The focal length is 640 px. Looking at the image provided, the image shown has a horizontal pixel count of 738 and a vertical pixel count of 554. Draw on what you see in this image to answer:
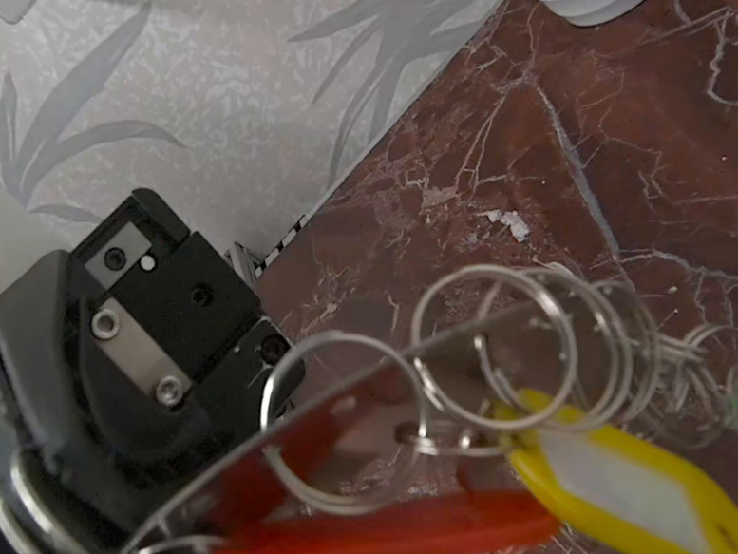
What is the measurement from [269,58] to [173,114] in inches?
4.70

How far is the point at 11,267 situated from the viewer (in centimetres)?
16.1

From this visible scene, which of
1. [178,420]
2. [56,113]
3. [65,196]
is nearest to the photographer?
[178,420]

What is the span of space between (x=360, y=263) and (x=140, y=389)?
18.01 inches

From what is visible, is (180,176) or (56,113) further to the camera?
(180,176)

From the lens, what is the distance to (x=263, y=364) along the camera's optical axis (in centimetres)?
16.9

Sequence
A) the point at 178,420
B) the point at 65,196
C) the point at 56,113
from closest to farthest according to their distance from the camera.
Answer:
the point at 178,420 < the point at 56,113 < the point at 65,196

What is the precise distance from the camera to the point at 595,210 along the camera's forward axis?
1.489 ft

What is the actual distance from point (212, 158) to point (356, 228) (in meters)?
0.208

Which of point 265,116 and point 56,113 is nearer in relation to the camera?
point 56,113

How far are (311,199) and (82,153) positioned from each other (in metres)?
0.271

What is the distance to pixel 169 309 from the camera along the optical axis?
16.7 centimetres

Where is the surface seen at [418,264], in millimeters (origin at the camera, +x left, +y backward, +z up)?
(-37, -543, 10)

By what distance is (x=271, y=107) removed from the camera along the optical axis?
0.707 metres

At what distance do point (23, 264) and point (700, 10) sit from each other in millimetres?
481

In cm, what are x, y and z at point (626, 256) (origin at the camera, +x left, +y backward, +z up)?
(-15.6, -42.3, 1.3)

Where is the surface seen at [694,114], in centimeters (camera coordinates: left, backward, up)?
(-20.6, -43.9, 9.9)

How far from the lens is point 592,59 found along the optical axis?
1.709 ft

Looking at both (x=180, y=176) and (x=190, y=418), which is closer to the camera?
(x=190, y=418)

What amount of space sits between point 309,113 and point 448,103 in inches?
7.10

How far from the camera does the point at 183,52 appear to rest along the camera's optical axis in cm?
64.4

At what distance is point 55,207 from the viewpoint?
26.85 inches

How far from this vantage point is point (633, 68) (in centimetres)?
48.9
